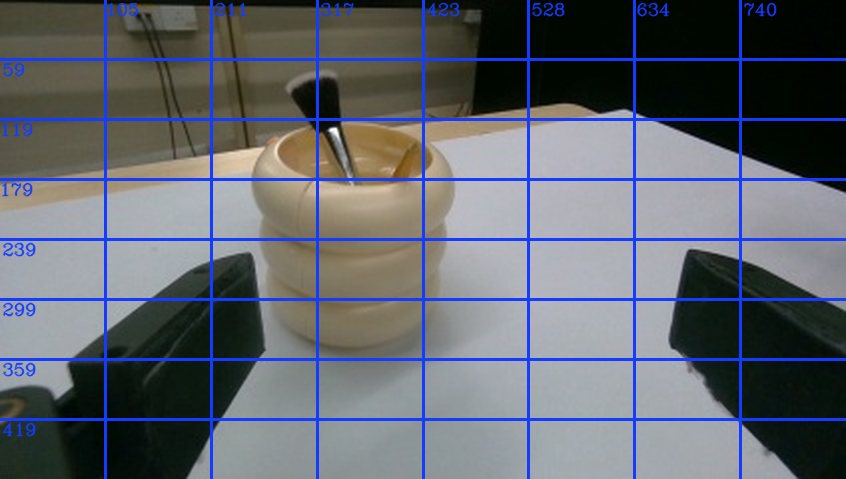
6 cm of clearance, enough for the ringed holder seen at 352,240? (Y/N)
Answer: N
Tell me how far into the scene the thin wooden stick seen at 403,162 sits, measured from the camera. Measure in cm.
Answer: 24.3 cm
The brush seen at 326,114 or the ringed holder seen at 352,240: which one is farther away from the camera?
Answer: the brush
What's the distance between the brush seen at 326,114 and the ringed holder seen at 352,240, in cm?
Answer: 8.1 cm
